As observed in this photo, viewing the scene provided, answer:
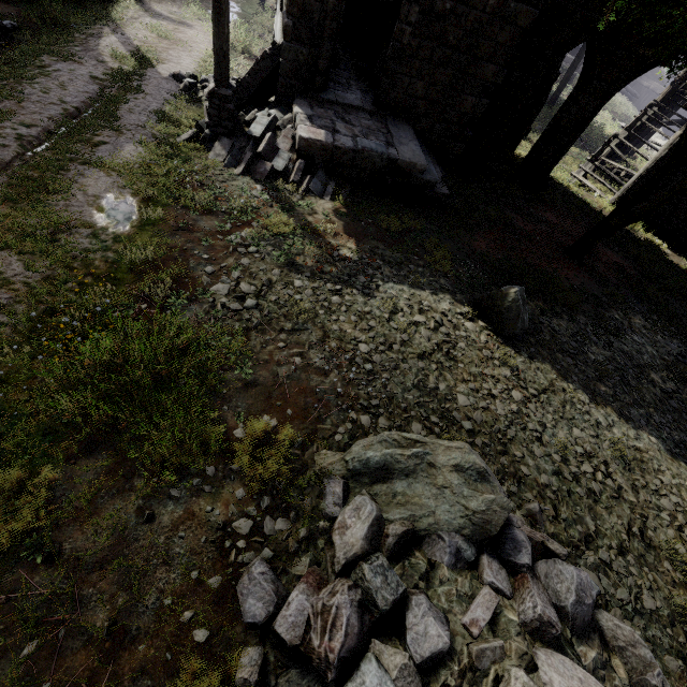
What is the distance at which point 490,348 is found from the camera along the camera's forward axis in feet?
22.2

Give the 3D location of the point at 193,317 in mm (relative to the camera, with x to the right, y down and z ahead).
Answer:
(-2268, -398, 5203)

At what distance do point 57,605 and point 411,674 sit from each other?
10.00 feet

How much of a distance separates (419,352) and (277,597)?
163 inches

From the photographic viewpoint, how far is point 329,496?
4.02 m

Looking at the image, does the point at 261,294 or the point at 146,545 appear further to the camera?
the point at 261,294

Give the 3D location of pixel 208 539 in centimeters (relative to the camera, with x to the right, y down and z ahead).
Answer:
(-138, 200, 351)

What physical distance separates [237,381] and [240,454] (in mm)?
1054

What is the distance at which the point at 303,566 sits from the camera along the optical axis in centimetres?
352

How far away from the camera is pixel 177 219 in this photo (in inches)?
257

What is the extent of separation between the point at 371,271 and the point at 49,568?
629 centimetres

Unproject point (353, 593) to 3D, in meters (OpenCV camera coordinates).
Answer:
(0.09, 2.29, 3.15)

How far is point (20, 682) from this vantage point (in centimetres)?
262

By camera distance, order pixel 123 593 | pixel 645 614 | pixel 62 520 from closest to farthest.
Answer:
pixel 123 593 → pixel 62 520 → pixel 645 614

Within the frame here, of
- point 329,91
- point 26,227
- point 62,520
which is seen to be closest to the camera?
point 62,520

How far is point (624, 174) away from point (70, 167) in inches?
905

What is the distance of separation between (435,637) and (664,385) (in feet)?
27.8

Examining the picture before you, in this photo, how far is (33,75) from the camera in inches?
313

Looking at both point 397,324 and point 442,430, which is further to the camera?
point 397,324

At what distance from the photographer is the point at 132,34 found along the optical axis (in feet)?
37.0

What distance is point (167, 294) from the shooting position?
5355 millimetres

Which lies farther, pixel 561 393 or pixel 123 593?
pixel 561 393

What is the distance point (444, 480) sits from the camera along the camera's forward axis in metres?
3.87
